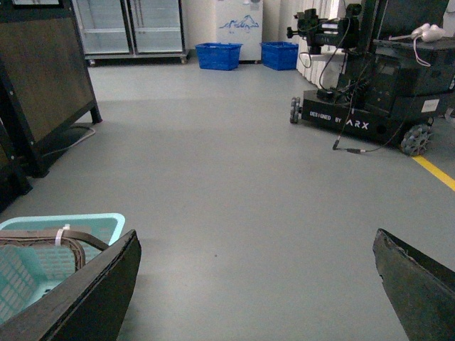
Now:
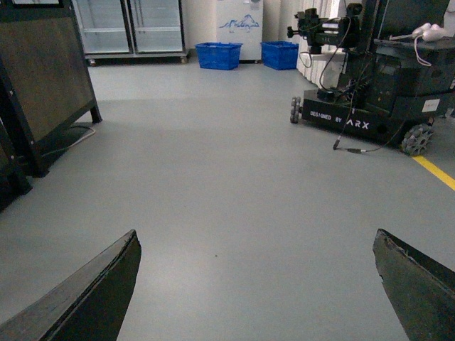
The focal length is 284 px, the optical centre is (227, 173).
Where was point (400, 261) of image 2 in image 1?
on the gripper
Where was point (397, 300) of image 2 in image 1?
on the gripper
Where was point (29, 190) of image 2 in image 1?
[29, 190]
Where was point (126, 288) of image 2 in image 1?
on the gripper
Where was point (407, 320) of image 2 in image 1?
on the gripper
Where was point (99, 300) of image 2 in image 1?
on the gripper
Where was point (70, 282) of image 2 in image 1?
on the gripper
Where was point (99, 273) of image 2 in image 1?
on the gripper
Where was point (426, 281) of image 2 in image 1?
on the gripper
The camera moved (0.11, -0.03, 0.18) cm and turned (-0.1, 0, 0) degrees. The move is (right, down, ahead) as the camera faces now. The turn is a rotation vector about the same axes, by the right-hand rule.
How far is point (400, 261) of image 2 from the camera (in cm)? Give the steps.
In image 1: it moves with the camera, so can't triangulate
Depth ≈ 8.4 cm
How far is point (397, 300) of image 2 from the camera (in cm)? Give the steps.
In image 1: it moves with the camera, so can't triangulate
Depth ≈ 8.5 cm
